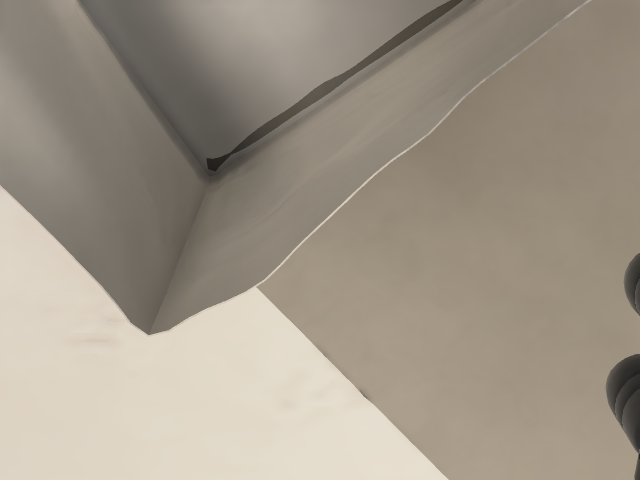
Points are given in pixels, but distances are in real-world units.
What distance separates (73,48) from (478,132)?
9.43 inches

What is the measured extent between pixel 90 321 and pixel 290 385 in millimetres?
139

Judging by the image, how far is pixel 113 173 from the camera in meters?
0.212

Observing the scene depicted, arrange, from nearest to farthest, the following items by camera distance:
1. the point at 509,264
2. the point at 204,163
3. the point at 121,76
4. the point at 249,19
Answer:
the point at 121,76
the point at 249,19
the point at 204,163
the point at 509,264

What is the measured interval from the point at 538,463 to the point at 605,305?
127mm

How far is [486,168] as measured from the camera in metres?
0.378

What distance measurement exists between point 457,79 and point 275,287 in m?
0.234

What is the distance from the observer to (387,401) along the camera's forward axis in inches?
16.57

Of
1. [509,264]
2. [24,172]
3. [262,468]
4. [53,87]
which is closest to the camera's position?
[24,172]

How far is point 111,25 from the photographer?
0.340 meters

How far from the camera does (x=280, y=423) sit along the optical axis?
420 mm

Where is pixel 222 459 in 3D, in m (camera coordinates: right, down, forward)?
(-0.069, 0.155, 0.428)

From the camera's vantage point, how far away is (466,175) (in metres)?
0.379

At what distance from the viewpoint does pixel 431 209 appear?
0.384m

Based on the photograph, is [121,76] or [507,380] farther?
[507,380]

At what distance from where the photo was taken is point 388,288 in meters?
0.397

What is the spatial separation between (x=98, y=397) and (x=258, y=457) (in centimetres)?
11.8

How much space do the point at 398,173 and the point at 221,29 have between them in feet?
0.443

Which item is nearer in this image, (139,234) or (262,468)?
(139,234)

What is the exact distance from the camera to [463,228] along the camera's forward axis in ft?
1.273

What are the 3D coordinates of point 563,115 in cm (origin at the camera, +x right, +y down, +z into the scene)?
(14.9, -7.6, 37.1)

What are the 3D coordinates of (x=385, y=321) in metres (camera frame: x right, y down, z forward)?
(0.044, 0.054, 0.404)

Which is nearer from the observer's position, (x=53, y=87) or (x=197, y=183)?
(x=53, y=87)
